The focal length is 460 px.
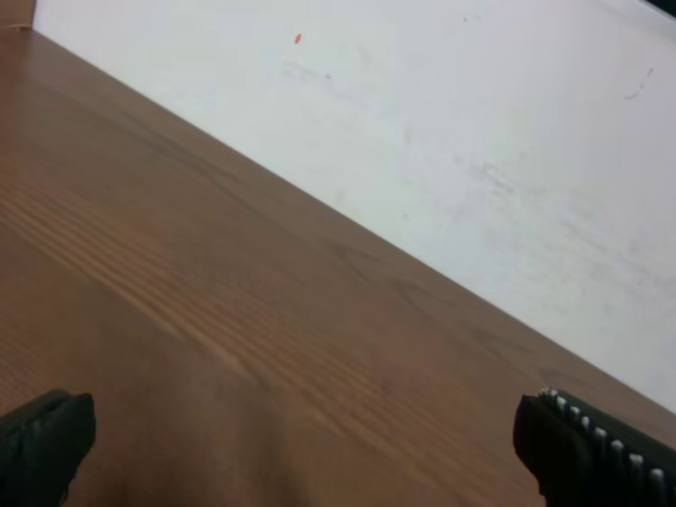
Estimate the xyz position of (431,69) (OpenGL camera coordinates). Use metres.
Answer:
(0.109, 0.217, -0.546)

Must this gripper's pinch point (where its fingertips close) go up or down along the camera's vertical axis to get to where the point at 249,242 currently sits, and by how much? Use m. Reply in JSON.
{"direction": "up", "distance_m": 0.045}

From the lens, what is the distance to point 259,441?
11.36 inches

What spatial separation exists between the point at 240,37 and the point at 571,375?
0.601m

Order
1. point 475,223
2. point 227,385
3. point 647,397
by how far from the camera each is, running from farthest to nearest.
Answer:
point 647,397, point 475,223, point 227,385

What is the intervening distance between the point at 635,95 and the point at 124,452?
0.593 m

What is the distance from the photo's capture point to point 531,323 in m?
0.651

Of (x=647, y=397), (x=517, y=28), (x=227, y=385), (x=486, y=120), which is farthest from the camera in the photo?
(x=647, y=397)

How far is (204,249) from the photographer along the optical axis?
16.44 inches

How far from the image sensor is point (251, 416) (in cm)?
30.0

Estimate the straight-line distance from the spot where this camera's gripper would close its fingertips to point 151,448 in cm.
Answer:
19.7

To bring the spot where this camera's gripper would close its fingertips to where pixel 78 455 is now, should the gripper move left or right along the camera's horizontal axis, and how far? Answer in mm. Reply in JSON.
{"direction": "left", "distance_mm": 46}

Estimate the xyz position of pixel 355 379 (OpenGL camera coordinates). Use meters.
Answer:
(0.014, -0.105, -0.382)

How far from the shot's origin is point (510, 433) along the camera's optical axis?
1.417 feet

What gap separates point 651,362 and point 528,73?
0.422 metres

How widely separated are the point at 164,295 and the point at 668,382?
67.3cm

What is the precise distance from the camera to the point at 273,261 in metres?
0.460

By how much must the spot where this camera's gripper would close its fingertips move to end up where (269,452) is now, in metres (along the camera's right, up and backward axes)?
(-0.036, -0.092, -0.191)

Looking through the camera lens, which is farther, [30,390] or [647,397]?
[647,397]

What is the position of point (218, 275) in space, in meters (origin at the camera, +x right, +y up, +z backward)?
(-0.106, -0.019, -0.399)

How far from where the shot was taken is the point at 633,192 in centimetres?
55.8

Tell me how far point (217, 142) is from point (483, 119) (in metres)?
0.347

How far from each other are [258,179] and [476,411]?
14.73 inches

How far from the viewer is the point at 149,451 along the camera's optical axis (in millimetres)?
247

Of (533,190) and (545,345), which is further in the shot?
(545,345)

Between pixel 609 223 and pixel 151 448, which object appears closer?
pixel 151 448

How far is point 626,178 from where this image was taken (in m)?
0.553
